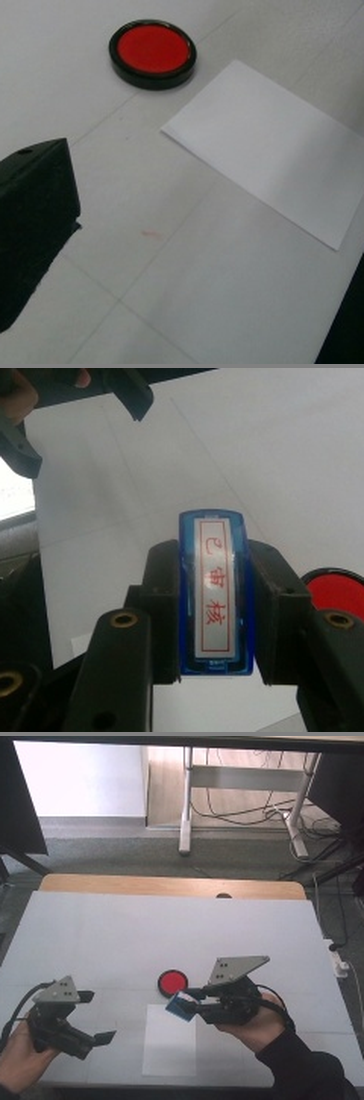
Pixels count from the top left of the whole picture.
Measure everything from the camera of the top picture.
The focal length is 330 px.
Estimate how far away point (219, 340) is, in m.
0.181
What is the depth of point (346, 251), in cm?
22.0
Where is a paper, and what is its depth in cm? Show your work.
Location: (275, 149)
Edge pixels: (198, 93), (360, 201)
Span in pixels = sqrt((360 - 198)**2 + (201 - 93)**2) = 195 px
Real span ~ 14.9 cm
Depth = focal length * real span / span in pixels = 330 * 14.9 / 195 = 25.2 cm
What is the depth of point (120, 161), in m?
0.223
